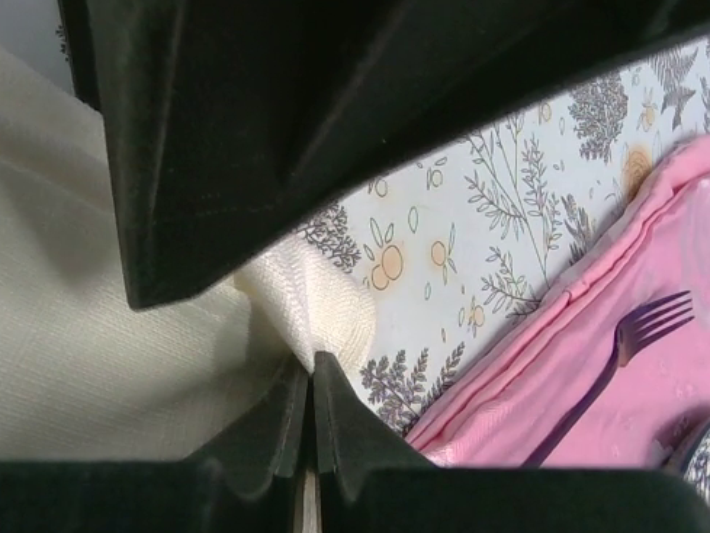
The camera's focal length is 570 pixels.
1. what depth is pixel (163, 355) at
12.7 centimeters.
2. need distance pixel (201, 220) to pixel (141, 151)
The distance is about 1.8 centimeters.
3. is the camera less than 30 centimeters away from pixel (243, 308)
Yes
